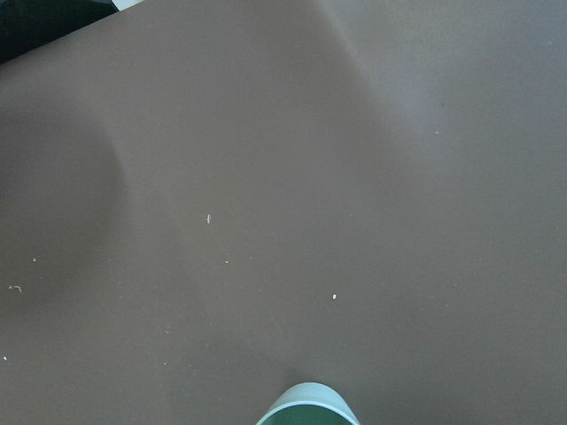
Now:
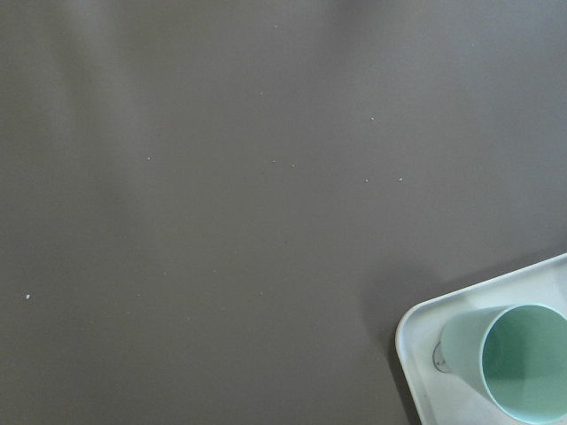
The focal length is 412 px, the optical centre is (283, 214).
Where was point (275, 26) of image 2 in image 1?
out of view
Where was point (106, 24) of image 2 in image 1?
out of view
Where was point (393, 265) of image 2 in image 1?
out of view
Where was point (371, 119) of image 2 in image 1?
out of view
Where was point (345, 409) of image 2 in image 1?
out of view
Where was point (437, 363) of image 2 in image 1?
out of view
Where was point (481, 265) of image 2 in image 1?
out of view
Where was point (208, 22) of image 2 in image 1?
out of view
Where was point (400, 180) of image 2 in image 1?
out of view
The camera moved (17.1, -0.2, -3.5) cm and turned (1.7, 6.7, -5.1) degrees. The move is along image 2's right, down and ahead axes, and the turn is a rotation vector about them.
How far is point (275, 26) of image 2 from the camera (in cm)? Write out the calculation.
In image 1: out of view, so can't triangulate
Estimated depth ~ 38.8 cm
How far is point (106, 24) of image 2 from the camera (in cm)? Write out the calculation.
In image 1: out of view, so can't triangulate
Estimated depth ~ 38.0 cm
